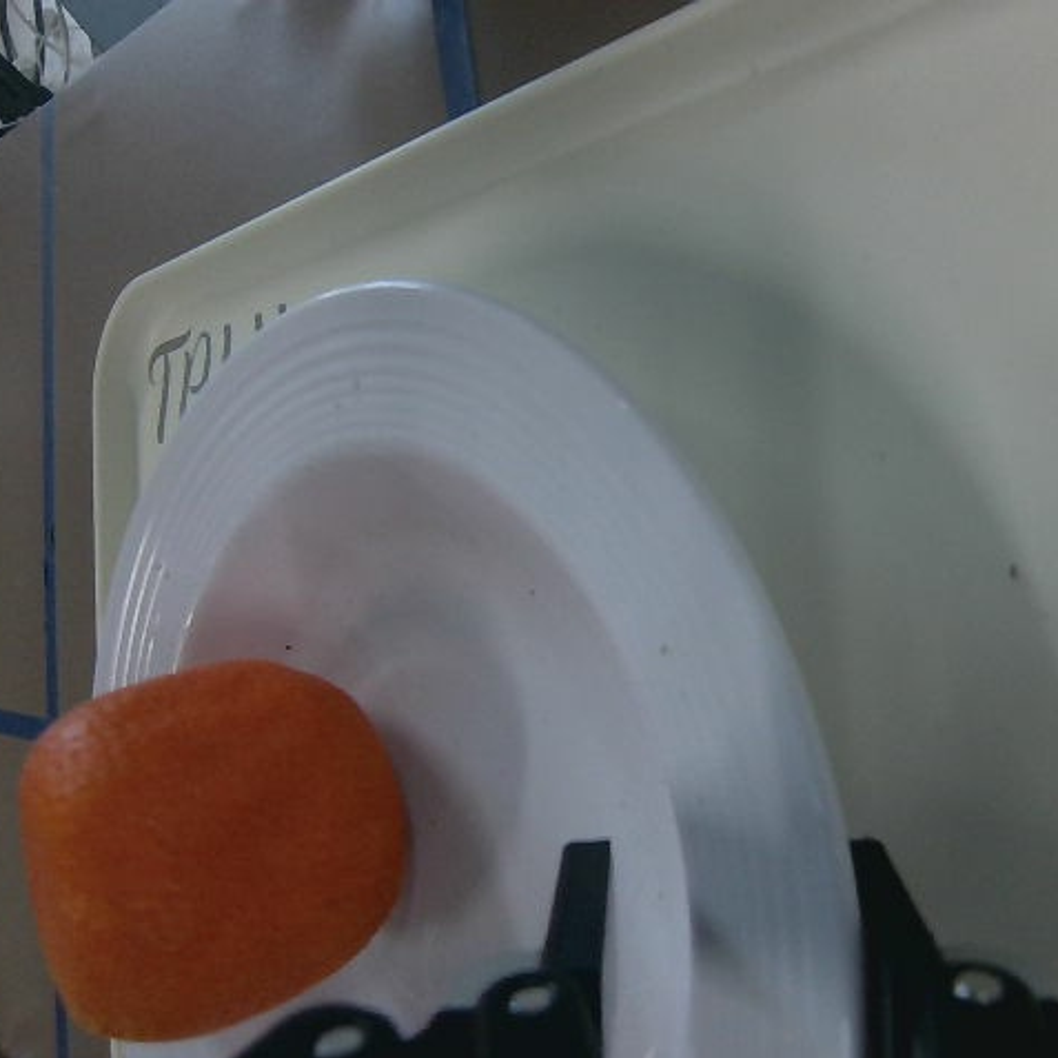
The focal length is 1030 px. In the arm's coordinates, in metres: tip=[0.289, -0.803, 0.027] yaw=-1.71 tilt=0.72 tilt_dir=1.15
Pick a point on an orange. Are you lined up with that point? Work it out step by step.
Orange: pixel (214, 821)
Spot straight below the gripper: (723, 910)
Error right in the image ≈ -0.077 m
Error up in the image ≈ 0.012 m
Image right, in the arm's axes = (cos(yaw), sin(yaw)) = (cos(-1.71), sin(-1.71)) = (-0.139, -0.990)
Image up, in the arm's axes = (-sin(yaw), cos(yaw)) = (0.990, -0.139)
Move = error right × image right + error up × image up = -0.077 × (-0.139, -0.990) + 0.012 × (0.990, -0.139) = (0.023, 0.075) m
Target = tip + move = (0.289, -0.803) + (0.023, 0.075) = (0.312, -0.728) m
Distance to move = √(0.023² + 0.075²) = 0.078 m
Lined up (within 0.02 m)? 0.078 ≥ 0.02, so no
